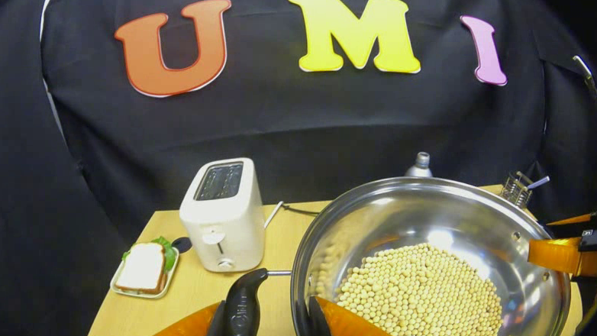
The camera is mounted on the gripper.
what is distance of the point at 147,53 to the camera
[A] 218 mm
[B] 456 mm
[B] 456 mm
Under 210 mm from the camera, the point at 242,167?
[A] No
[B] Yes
[A] No
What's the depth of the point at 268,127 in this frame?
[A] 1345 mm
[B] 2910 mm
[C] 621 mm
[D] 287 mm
[C] 621 mm
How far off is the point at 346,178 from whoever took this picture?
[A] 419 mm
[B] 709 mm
[B] 709 mm
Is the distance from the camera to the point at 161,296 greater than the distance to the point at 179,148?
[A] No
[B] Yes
[A] No
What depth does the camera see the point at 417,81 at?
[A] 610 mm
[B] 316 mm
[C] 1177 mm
[A] 610 mm
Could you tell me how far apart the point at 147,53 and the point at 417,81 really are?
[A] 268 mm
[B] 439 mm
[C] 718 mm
[C] 718 mm
